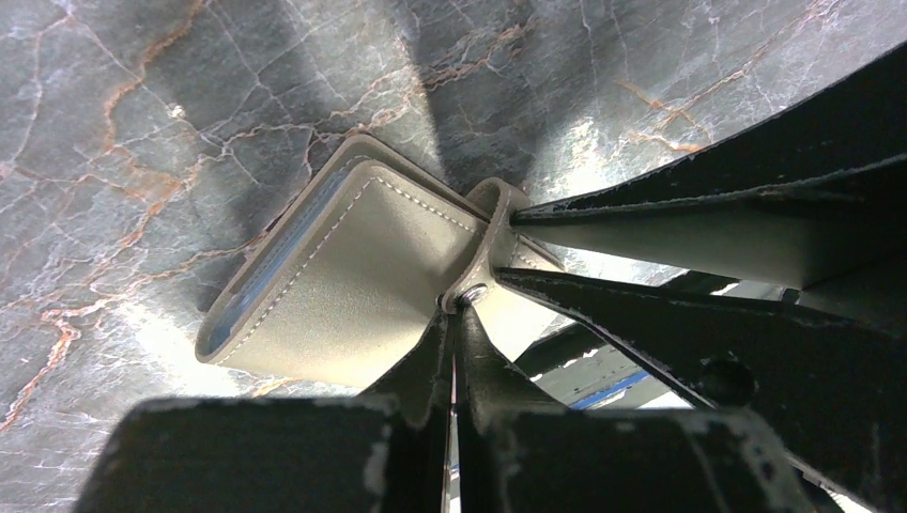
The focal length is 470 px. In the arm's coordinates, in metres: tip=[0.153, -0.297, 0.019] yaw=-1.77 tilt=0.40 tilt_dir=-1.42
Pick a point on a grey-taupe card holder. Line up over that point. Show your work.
Grey-taupe card holder: at (382, 243)
Spot straight below the gripper: (438, 283)
Gap right in the picture ≈ -0.019 m
Gap up in the picture ≈ 0.038 m
Picture right, in the arm's axes = (cos(yaw), sin(yaw)) = (cos(-1.77), sin(-1.77)) = (-0.198, -0.980)
Picture up, in the arm's axes = (-sin(yaw), cos(yaw)) = (0.980, -0.198)
Move = gap right × picture right + gap up × picture up = -0.019 × (-0.198, -0.980) + 0.038 × (0.980, -0.198) = (0.041, 0.011) m
Target = tip + move = (0.153, -0.297) + (0.041, 0.011) = (0.194, -0.286) m
Distance to move = √(0.041² + 0.011²) = 0.042 m
Lined up before moving (within 0.02 m)? 0.042 ≥ 0.02, so no
